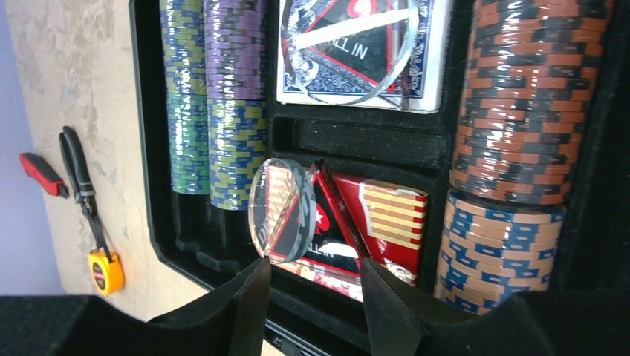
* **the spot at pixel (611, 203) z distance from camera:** 0.117 m
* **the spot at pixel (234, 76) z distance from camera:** 0.180 m
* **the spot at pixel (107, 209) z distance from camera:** 0.431 m
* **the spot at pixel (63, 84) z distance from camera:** 0.447 m
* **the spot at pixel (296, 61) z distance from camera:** 0.168 m
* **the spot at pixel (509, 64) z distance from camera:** 0.101 m
